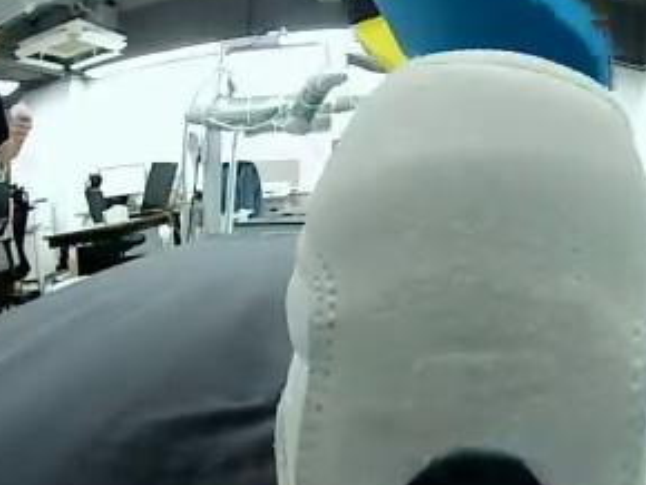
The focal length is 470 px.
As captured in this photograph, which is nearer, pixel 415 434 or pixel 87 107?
pixel 415 434

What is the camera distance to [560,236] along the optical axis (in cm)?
6.2

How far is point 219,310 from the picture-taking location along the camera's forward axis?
0.38m

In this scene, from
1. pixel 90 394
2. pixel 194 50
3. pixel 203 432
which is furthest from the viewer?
pixel 194 50

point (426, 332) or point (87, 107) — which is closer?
point (426, 332)

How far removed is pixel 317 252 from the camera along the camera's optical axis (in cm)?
7.4

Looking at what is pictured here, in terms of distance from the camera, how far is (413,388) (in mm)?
63

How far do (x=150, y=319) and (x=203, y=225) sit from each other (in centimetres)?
199.5

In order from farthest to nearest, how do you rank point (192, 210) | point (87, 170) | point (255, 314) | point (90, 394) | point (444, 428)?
point (87, 170) > point (192, 210) > point (255, 314) > point (90, 394) > point (444, 428)

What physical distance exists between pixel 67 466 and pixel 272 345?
0.16m

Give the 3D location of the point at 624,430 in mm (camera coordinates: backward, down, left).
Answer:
(-55, 27, -45)

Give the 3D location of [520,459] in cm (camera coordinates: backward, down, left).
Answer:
(-5.7, 3.1, -2.7)

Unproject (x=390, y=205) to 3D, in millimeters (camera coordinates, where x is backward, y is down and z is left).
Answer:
(-69, -6, -10)

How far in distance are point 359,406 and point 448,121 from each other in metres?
0.05

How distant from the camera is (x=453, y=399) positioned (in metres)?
0.06

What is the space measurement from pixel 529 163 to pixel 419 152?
0.65 inches

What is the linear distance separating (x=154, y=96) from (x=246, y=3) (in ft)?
4.80

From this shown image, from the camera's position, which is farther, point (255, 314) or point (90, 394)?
point (255, 314)

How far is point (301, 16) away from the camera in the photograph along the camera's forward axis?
4721 millimetres

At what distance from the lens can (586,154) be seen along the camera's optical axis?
0.06 metres

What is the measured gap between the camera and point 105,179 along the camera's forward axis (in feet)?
17.44

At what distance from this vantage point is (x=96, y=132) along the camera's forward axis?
5.29 m

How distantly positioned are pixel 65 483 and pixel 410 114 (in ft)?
0.58
